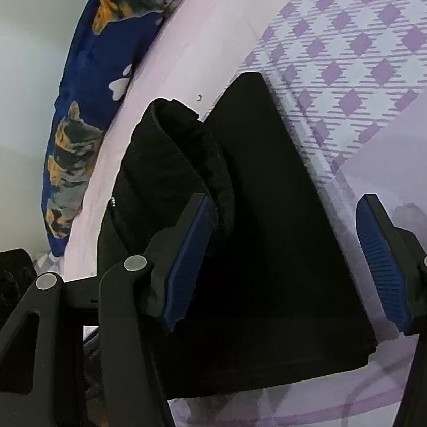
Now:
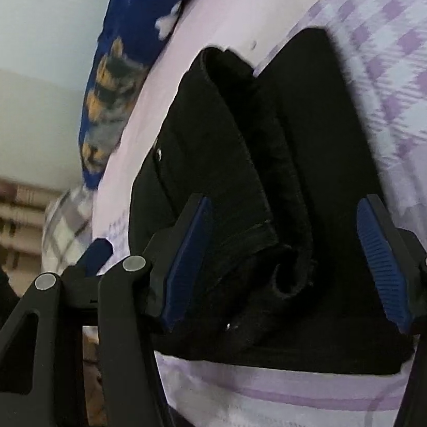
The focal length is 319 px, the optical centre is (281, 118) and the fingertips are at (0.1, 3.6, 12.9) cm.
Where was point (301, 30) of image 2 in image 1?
[239, 76]
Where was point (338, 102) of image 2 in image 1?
[276, 135]
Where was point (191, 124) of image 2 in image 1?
[145, 173]
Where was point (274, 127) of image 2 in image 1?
[219, 163]
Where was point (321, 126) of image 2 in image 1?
[262, 158]
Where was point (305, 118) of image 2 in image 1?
[247, 153]
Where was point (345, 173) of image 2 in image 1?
[287, 194]
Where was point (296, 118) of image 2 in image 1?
[239, 154]
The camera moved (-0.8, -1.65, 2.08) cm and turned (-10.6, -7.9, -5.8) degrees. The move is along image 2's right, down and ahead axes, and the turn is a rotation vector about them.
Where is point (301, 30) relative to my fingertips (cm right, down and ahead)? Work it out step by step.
Match in image 1: (239, 76)
Lens distortion: too large to triangulate
Estimated depth ~ 21.3 cm
Right of the camera = (x - centre x) * depth / focal length = (301 - 281) * 21.3 / 319 = 1.3 cm
Down from the camera = (y - centre y) * depth / focal length = (30 - 118) * 21.3 / 319 = -5.9 cm
Offset = (right, down, depth) - fingertips = (1.3, -5.9, 21.3) - (0.1, 3.6, 12.9) = (1.2, -9.5, 8.4) cm
Between the fingers? no
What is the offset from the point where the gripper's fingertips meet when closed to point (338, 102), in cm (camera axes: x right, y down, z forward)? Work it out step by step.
Match in image 1: (276, 135)
Lens distortion: small
Without the rotation = (276, 135) rotated by (10.6, 7.9, 5.8) degrees = (322, 77)
Disparity in y = 77 - 102 = -25 px
Pixels from centre = 77 - 118 = -41 px
Depth = (focal length * move down - pixels from centre * move ahead) / disparity = (319 * (-1.65) - (-41) * 2.08) / (-25) = (-526.35 - (-85.28)) / (-25) = -441.07 / (-25) = 17.6 cm
Right of the camera = (x - centre x) * depth / focal length = (338 - 281) * 17.6 / 319 = 3.1 cm
Down from the camera = (y - centre y) * depth / focal length = (102 - 118) * 17.6 / 319 = -0.9 cm
Offset = (right, down, depth) - fingertips = (3.1, -0.9, 17.6) - (0.1, 3.6, 12.9) = (3.0, -4.5, 4.7) cm
Between the fingers? no
